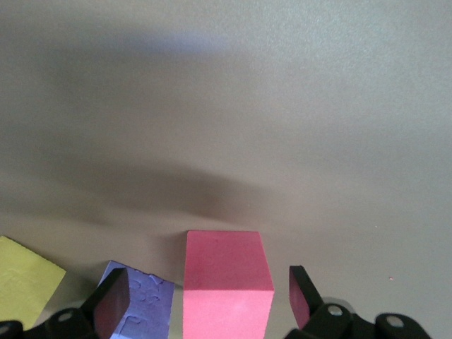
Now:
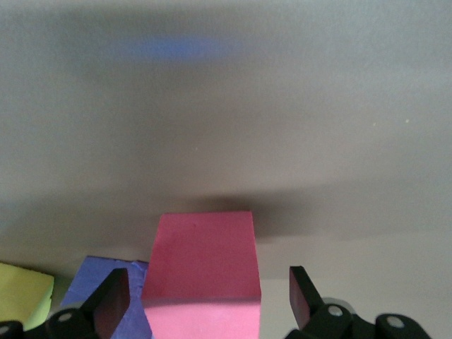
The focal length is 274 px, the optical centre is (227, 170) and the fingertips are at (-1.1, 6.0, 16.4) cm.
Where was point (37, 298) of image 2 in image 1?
[52, 287]
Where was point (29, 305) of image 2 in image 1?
[45, 292]
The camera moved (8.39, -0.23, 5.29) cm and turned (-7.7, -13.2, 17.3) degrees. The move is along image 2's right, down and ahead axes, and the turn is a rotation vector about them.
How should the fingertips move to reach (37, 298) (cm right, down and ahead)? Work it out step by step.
Match in image 1: (52, 287)
Lens distortion: small
With the camera's turn undone = (52, 287) rotated by (7.7, 13.2, -17.3) degrees = (166, 268)
Parallax in x = 166 - 37 = 129 px
Pixels from centre = 166 - 227 = -61 px
Depth = (focal length * move right - pixels from centre * move ahead) / parallax = (274 * 8.39 - (-61) * 5.29) / 129 = (2298.86 - (-322.69)) / 129 = 2621.55 / 129 = 20.3 cm
Right of the camera ~ -14.2 cm
Down from the camera ~ 9.6 cm
Offset = (right, down, depth) - fingertips = (-14.2, 9.6, 20.3) - (-1.1, 6.0, 16.4) = (-13.1, 3.6, 3.9) cm
Between the fingers? no
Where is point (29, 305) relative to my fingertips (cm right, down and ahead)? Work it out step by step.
Match in image 1: (45, 292)
Lens distortion: small
With the camera's turn undone = (45, 292) rotated by (7.7, 13.2, -17.3) degrees = (163, 273)
Parallax in x = 163 - 29 = 134 px
Pixels from centre = 163 - 227 = -64 px
Depth = (focal length * move right - pixels from centre * move ahead) / parallax = (274 * 8.39 - (-64) * 5.29) / 134 = (2298.86 - (-338.56)) / 134 = 2637.42 / 134 = 19.7 cm
Right of the camera ~ -14.4 cm
Down from the camera ~ 9.8 cm
Offset = (right, down, depth) - fingertips = (-14.4, 9.8, 19.7) - (-1.1, 6.0, 16.4) = (-13.3, 3.8, 3.3) cm
Between the fingers? no
